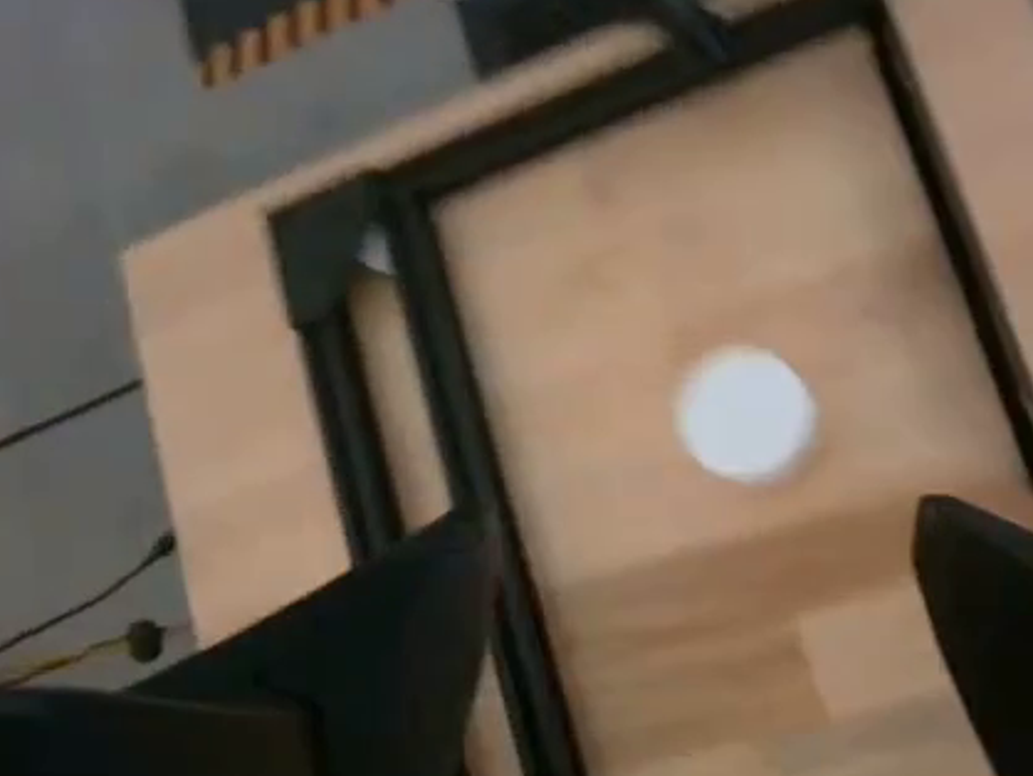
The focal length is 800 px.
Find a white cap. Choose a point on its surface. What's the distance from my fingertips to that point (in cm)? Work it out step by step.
Where the fingertips would meet: pixel (704, 536), depth ~ 11.0 cm
White cap: pixel (747, 404), depth ~ 32.7 cm
Forward = object depth - fingertip depth = 32.7 - 11.0 = 21.7 cm
Right of the fingertips ~ 3.8 cm
Down from the fingertips ~ -1.6 cm
Straight-line distance = sqrt(forward**2 + right**2 + down**2) = sqrt(21.7**2 + 3.8**2 + (-1.6)**2) = 22.1 cm
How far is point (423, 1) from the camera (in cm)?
133.4
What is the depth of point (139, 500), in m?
1.384
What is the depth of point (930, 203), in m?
0.325
